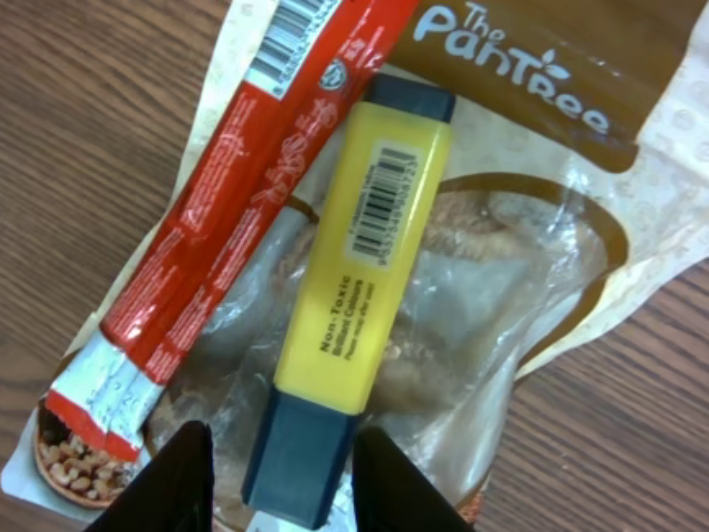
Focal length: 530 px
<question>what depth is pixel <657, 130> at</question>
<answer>0.136 meters.</answer>
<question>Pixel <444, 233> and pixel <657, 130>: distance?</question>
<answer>0.056 meters.</answer>
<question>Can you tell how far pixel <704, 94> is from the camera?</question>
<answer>0.140 meters.</answer>
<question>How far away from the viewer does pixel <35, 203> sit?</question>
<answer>0.176 meters.</answer>
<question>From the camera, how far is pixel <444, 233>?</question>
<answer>0.136 meters.</answer>
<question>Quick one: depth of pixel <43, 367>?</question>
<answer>0.185 meters.</answer>
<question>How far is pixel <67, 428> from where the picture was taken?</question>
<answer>0.148 meters.</answer>
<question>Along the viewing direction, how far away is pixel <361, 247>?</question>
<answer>0.126 meters.</answer>
